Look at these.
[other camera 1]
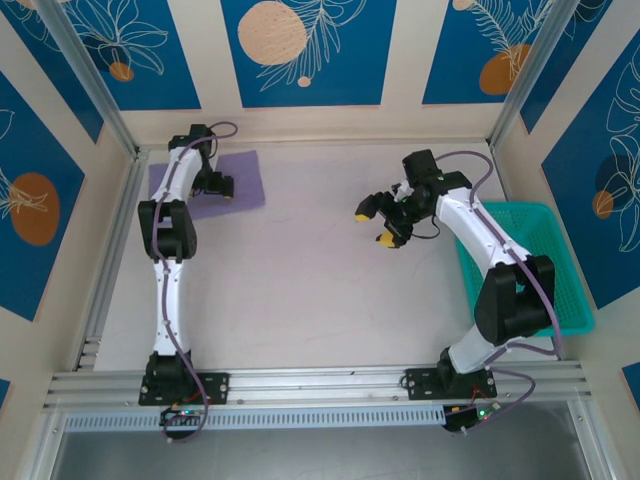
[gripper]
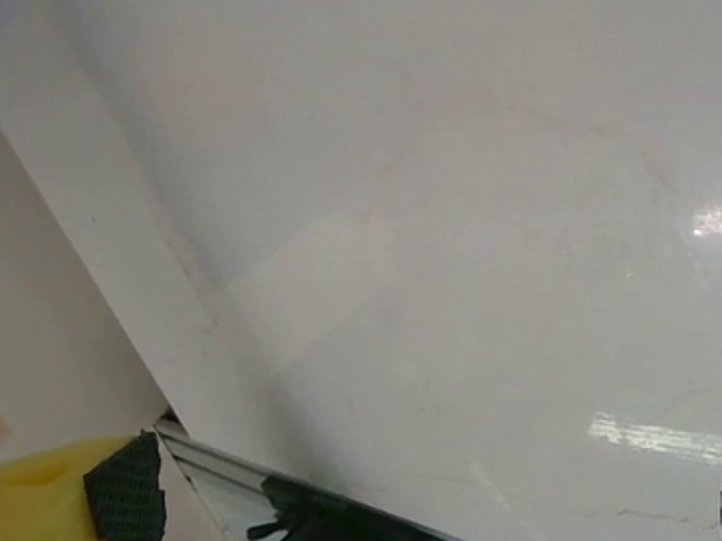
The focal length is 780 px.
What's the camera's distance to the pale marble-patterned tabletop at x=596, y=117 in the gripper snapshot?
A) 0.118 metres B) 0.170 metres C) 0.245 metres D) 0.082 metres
C
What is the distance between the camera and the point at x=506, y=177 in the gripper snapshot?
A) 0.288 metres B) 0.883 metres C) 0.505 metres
A
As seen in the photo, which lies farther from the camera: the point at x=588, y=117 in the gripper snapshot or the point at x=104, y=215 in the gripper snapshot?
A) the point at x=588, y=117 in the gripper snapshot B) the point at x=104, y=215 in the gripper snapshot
B
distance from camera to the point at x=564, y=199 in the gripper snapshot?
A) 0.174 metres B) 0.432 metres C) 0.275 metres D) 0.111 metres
C
